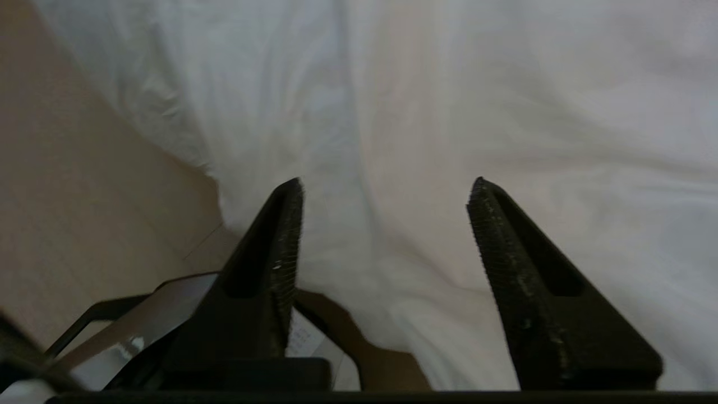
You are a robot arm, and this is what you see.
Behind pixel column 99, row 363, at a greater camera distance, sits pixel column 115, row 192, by 37.6 cm.
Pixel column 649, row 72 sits 27.1 cm from the camera.
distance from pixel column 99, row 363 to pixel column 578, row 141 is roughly 71.1 cm
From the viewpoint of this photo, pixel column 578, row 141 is 26.5 cm away.
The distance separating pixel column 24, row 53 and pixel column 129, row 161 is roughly 58.9 cm.
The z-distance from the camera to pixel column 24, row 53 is 114.0 cm.
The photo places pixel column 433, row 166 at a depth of 28.9 cm.
